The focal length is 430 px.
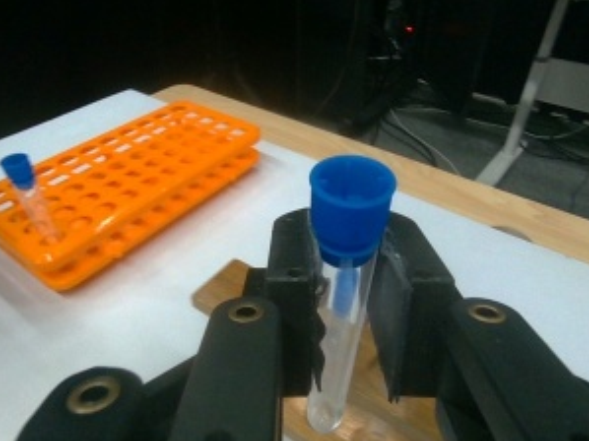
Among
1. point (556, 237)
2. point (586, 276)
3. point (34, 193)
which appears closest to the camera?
point (34, 193)

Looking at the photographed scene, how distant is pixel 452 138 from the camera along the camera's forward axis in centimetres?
180.9

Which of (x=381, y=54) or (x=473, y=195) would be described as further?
(x=381, y=54)

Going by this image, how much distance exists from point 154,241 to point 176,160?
0.076 meters

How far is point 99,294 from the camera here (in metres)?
0.332

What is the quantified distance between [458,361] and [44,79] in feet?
4.478

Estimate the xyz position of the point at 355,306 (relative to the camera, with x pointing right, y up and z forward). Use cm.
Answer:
(1.3, -1.8, 8.8)

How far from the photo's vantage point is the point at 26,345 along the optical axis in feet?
0.974

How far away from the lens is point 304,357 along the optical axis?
0.080 metres

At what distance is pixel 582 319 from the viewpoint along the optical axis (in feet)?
1.019

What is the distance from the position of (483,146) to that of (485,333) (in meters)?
1.881

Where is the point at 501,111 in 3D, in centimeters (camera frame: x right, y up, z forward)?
(97.8, 51.7, 200.9)

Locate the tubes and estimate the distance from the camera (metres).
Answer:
(341, 292), 0.085 metres

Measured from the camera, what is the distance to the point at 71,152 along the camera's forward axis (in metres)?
0.403

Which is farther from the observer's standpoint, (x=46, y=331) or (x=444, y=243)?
(x=444, y=243)

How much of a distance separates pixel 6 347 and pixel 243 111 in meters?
0.429

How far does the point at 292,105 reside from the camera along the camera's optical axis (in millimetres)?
1712

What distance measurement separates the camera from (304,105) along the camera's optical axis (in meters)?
1.697
